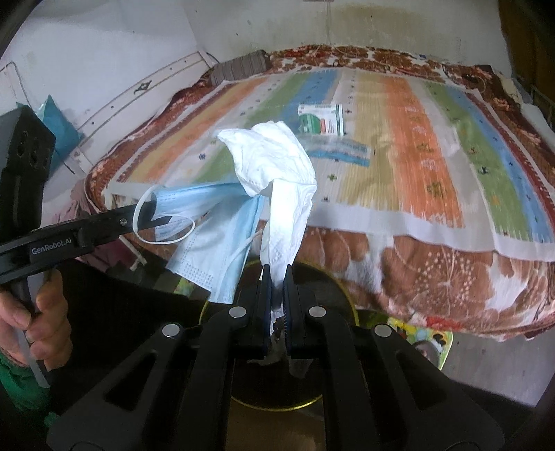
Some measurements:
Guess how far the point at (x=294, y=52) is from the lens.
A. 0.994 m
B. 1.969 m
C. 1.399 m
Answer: A.
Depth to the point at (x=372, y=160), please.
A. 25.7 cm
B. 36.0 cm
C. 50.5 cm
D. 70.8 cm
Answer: B.
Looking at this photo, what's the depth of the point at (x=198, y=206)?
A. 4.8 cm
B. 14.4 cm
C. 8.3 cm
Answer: B.
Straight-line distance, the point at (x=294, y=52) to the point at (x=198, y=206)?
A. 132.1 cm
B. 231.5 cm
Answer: A.
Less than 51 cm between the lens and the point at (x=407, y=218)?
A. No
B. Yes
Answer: B.
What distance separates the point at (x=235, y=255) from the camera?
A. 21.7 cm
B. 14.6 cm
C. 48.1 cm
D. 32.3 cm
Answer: B.
